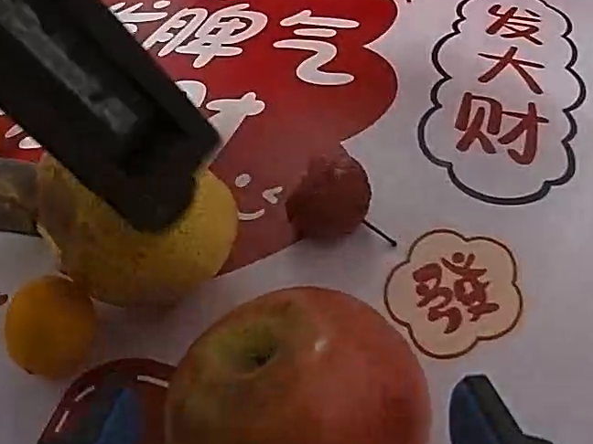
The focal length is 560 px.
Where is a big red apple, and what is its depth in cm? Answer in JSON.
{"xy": [298, 421], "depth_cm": 10.9}
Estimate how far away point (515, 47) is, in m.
0.303
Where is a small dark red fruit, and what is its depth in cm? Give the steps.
Position in the image: (330, 197)
Edge pixels: (287, 215), (369, 181)
Apparent size = sqrt((369 - 287)**2 + (215 - 181)**2) = 89 px
True size ~ 3.3 cm
Depth = focal length * true size / apparent size = 560 * 3.3 / 89 = 20.8 cm
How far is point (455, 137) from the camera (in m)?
0.252
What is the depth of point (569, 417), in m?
0.158
